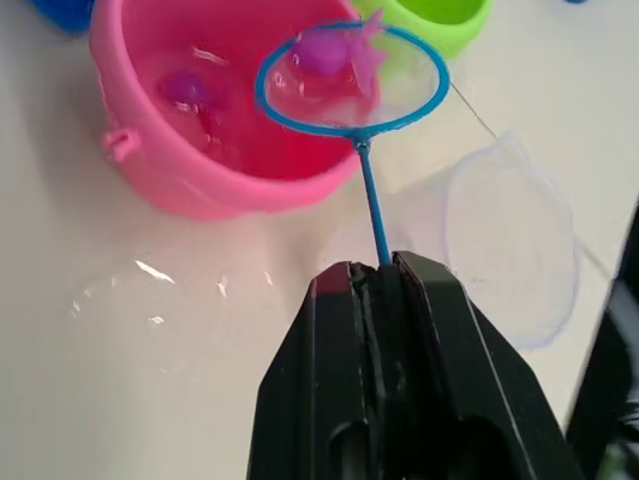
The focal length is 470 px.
How far is the surface at <81, 270> from me, looking through this camera? -> Roughly 0.227 meters
How far is the pink fish at <339, 53> from me, looking through this camera? -> Roughly 0.194 meters
How far is the surface at <106, 427> from me, looking through this camera? -> Roughly 0.219 meters
How far is the surface at <213, 187> from me, looking through this camera? -> Roughly 0.182 meters
